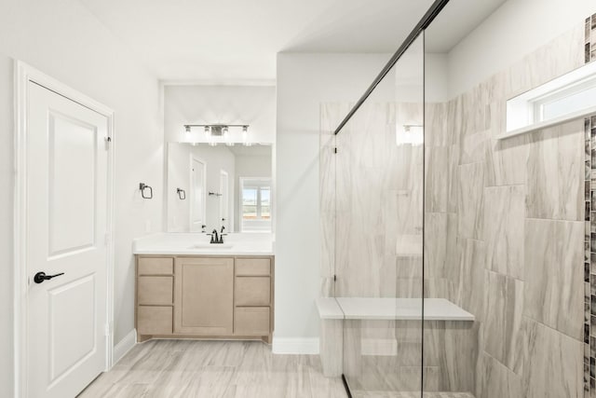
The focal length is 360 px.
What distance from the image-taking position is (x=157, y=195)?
396 cm

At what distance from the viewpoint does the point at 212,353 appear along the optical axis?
10.7ft

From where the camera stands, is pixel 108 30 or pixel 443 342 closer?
pixel 443 342

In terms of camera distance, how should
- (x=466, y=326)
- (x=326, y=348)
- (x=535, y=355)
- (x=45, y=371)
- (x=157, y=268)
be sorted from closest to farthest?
1. (x=535, y=355)
2. (x=466, y=326)
3. (x=45, y=371)
4. (x=326, y=348)
5. (x=157, y=268)

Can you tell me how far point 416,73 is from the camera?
1.25 m

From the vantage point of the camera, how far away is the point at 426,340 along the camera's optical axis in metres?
1.22

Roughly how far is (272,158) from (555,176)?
3.39 m

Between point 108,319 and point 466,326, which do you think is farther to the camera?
point 108,319

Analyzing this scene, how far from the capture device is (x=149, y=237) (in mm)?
3697

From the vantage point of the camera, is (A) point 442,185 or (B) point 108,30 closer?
(A) point 442,185

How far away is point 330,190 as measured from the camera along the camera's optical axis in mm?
3303

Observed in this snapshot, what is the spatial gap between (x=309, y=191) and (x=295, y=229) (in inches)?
14.7

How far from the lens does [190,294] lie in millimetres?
3434

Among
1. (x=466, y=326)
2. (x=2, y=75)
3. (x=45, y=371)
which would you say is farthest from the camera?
(x=45, y=371)

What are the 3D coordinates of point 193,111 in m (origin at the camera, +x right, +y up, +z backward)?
(-1.16, 0.97, -4.04)

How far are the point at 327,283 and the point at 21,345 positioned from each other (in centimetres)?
221

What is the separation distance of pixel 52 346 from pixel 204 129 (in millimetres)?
2532

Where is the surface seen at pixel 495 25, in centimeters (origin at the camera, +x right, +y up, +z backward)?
(47, 41, -86)

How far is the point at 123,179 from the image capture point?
3141mm

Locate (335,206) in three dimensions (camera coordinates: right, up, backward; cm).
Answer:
(33, -7, -321)

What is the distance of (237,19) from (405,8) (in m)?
1.22

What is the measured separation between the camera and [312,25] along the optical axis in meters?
2.82

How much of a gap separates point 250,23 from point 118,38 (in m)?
1.15
